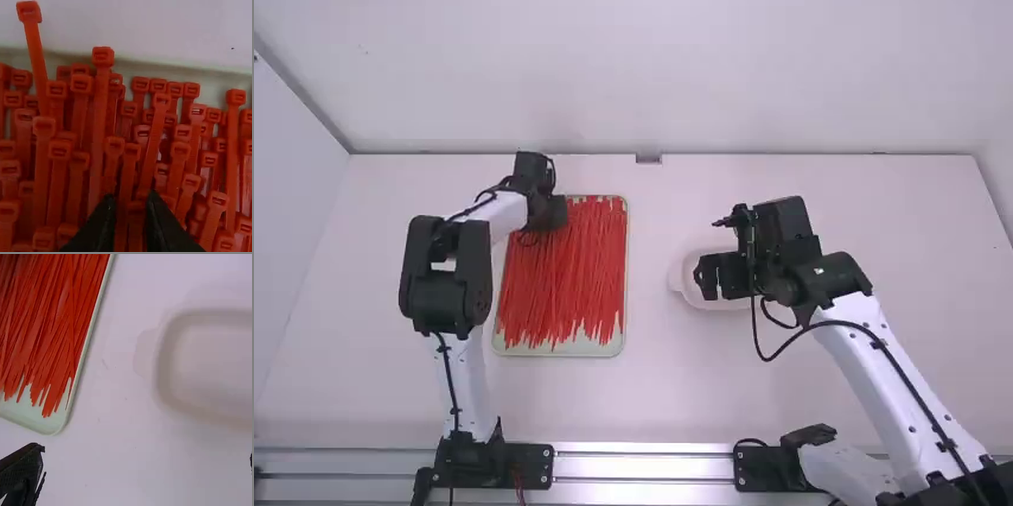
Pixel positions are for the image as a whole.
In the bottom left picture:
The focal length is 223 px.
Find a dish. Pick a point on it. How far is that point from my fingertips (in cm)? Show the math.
Where the fingertips would meet: pixel (148, 454), depth: about 9.5 cm
Dish: pixel (236, 370), depth: about 27.9 cm
Forward = object depth - fingertip depth = 27.9 - 9.5 = 18.4 cm
Right of the fingertips: about 11.3 cm
Down from the fingertips: about -3.7 cm
Straight-line distance = sqrt(forward^2 + right^2 + down^2) = sqrt(18.4^2 + 11.3^2 + (-3.7)^2) = 21.9 cm
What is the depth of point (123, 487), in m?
0.303
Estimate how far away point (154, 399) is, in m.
0.297
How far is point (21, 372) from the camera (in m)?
0.357
